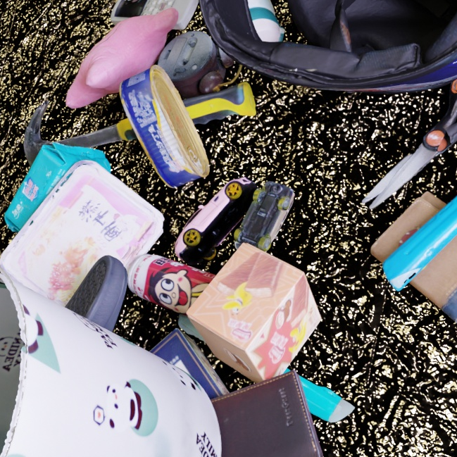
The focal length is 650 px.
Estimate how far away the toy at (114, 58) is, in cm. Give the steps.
Endpoints: (69, 107), (173, 8)
True span ≈ 20.1 cm
Span in the image = √((173 - 69)² + (107 - 8)²) = 144 px
Depth = focal length × true span / span in the image = 650 × 20.1 / 144 = 90.7 cm
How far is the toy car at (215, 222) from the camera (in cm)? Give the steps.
Endpoints: (247, 178), (183, 262)
True span ≈ 12.2 cm
Span in the image = √((247 - 183)² + (262 - 178)²) = 106 px
Depth = focal length × true span / span in the image = 650 × 12.2 / 106 = 74.8 cm
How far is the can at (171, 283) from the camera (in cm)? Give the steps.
Endpoints: (127, 269), (199, 294)
True span ≈ 8.6 cm
Span in the image = √((199 - 127)² + (294 - 269)²) = 76 px
Depth = focal length × true span / span in the image = 650 × 8.6 / 76 = 73.6 cm
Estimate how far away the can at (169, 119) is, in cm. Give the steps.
Endpoints: (136, 74), (190, 181)
True span ≈ 14.7 cm
Span in the image = √((190 - 136)² + (181 - 74)²) = 120 px
Depth = focal length × true span / span in the image = 650 × 14.7 / 120 = 79.6 cm
